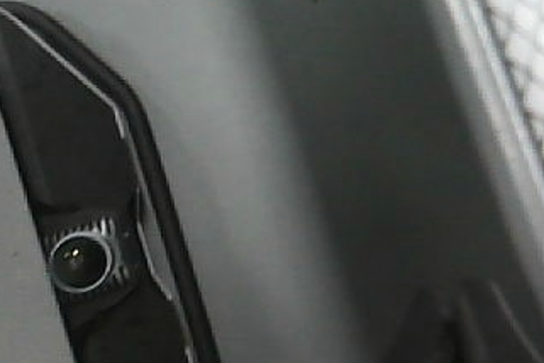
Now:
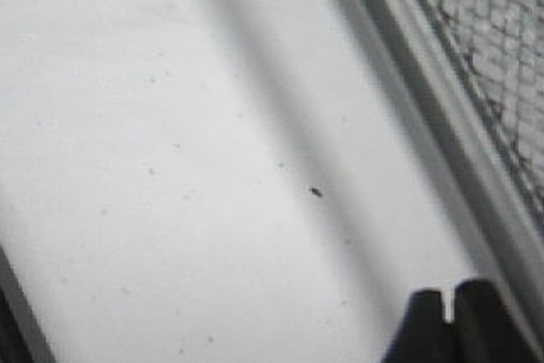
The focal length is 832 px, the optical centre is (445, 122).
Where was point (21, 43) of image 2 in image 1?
out of view
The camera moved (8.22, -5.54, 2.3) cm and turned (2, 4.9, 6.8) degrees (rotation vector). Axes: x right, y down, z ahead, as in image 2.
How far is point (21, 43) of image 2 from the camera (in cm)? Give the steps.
Same point in image 1: out of view, so can't triangulate
Depth by eye ≈ 18.3 cm
